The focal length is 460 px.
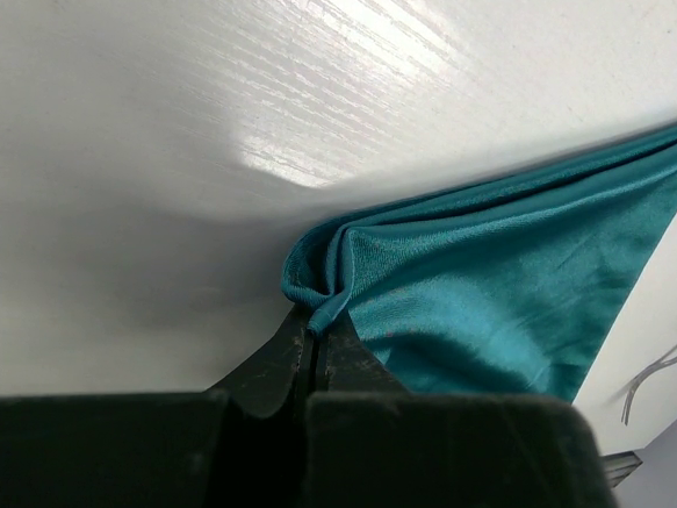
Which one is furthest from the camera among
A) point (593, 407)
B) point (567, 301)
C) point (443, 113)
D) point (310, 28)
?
point (593, 407)

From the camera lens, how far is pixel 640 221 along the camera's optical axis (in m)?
0.221

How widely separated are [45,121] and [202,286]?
0.063 meters

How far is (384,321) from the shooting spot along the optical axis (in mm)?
180

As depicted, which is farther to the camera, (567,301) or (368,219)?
(567,301)

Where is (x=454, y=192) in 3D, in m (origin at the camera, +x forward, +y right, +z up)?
(0.165, 0.042, 0.022)

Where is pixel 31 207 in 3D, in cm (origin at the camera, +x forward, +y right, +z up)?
(10.8, -7.3, 1.1)

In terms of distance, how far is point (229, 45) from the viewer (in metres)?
0.107

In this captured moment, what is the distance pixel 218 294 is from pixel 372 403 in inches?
4.83

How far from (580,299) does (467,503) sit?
254mm

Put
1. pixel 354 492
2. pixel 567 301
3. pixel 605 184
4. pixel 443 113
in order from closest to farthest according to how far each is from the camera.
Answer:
pixel 354 492, pixel 443 113, pixel 605 184, pixel 567 301

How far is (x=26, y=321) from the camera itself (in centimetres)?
12.4

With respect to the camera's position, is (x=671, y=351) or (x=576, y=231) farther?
(x=671, y=351)

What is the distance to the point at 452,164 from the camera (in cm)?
16.1

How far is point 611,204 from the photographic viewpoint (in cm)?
19.7

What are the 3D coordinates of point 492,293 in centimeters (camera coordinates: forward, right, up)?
(20.8, 7.1, -1.8)

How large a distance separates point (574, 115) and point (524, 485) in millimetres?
179

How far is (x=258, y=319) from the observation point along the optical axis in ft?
0.533

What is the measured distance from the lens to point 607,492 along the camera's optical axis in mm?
29

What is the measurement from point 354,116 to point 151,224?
0.065m

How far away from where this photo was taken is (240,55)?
0.109m

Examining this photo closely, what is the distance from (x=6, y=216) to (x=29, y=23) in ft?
0.145
